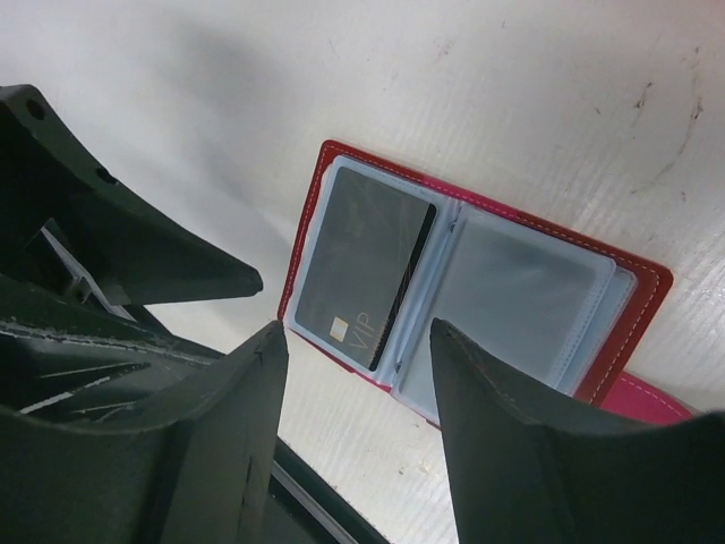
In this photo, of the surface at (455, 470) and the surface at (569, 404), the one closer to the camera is the surface at (569, 404).
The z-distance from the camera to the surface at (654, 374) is 158 mm.
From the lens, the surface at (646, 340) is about 158 mm away.
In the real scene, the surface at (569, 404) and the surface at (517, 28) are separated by 148 mm, point to point.
